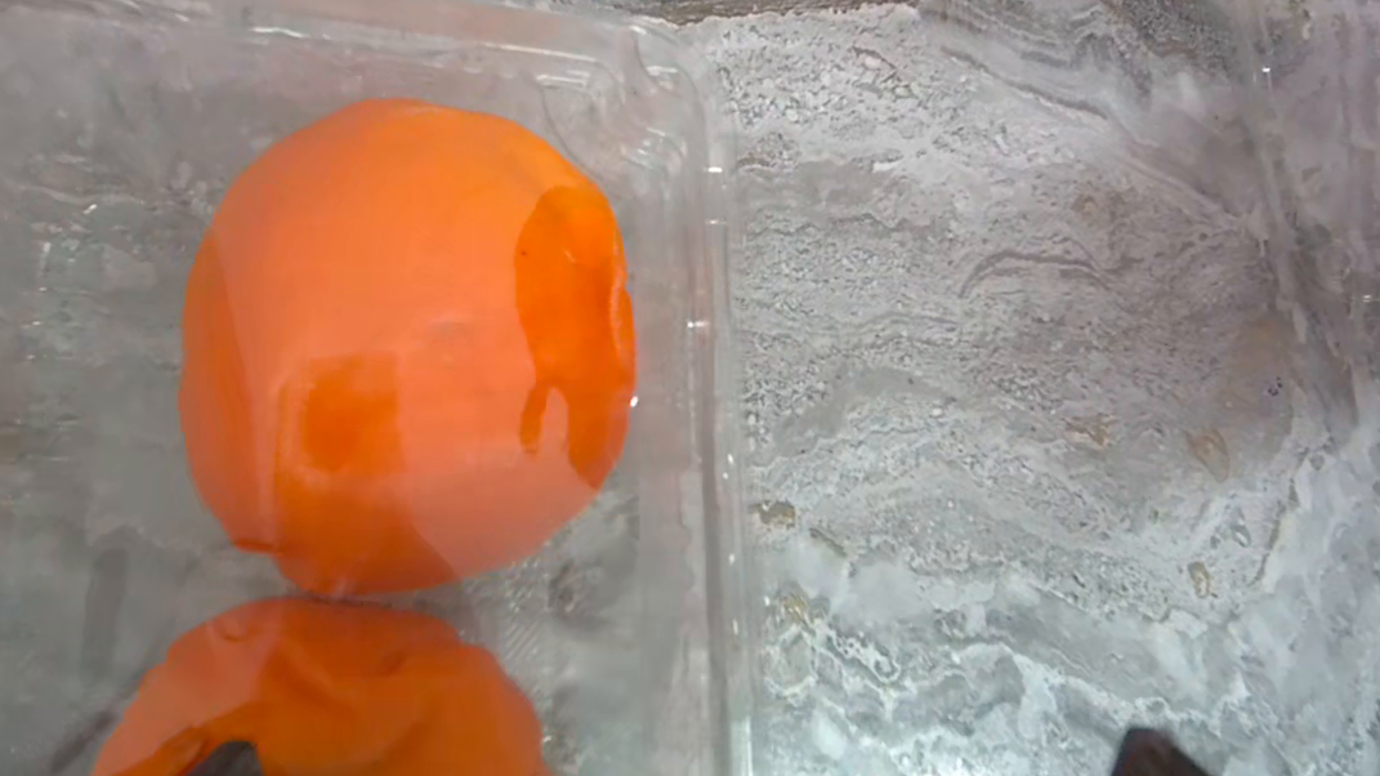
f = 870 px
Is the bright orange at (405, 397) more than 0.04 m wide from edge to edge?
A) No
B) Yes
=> B
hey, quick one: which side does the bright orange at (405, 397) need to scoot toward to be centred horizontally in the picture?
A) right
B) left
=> A
